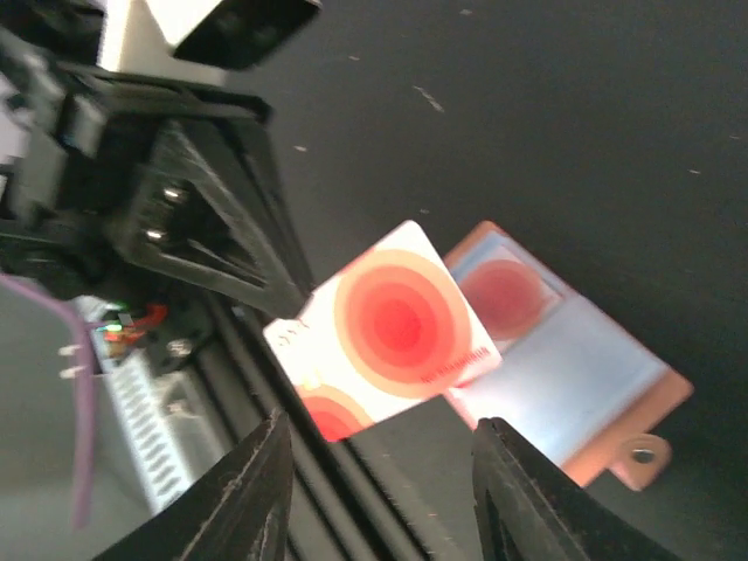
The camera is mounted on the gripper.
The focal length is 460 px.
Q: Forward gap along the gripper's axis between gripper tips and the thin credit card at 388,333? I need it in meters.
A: Along the tool axis, the thin credit card at 388,333 sits beyond the tool tip by 0.06 meters.
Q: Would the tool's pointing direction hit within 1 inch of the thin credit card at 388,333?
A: Yes.
